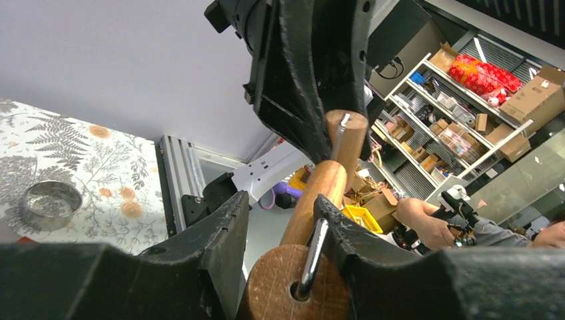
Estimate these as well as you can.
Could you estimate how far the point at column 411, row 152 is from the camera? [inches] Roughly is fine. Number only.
155
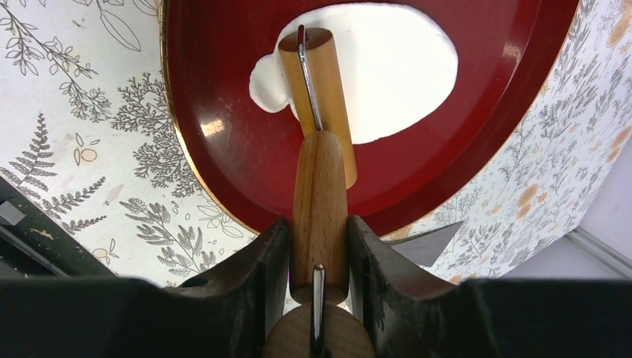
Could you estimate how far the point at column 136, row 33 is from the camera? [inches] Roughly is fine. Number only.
6
